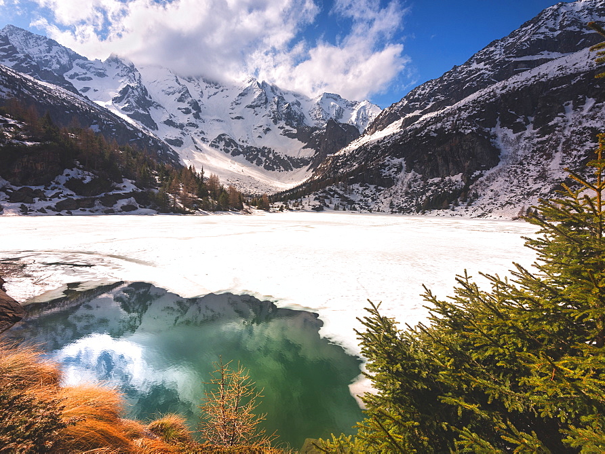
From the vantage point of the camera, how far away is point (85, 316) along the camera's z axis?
974cm

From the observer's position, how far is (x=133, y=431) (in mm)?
4617

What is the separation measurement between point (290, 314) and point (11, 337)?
8.37m

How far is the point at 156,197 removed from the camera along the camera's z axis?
67.3 meters

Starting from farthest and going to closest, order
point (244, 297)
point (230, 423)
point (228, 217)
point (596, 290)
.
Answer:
point (228, 217) > point (244, 297) > point (230, 423) > point (596, 290)

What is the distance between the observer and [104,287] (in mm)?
12332

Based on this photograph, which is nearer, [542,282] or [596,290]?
[596,290]

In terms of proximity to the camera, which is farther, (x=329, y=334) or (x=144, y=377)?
(x=329, y=334)

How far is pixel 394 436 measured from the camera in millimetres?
2649

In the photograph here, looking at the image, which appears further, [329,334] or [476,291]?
[329,334]

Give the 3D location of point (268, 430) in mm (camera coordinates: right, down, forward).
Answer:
(-703, 4216, 5587)

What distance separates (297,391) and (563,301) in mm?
5656

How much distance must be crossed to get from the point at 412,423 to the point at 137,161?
93988 millimetres

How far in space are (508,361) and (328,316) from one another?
6893mm

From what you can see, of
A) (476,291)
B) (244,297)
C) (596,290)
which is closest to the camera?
(596,290)

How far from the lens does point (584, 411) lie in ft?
8.02

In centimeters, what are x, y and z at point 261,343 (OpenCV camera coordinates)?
(-126, 362, 836)

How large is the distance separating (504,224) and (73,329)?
194 feet

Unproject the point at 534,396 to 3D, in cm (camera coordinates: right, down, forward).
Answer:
(215, 157, 246)

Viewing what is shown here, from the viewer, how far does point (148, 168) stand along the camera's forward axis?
76.9m

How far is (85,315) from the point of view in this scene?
9.84 meters

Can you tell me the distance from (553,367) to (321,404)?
5036mm

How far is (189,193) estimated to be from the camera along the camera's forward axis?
262 feet
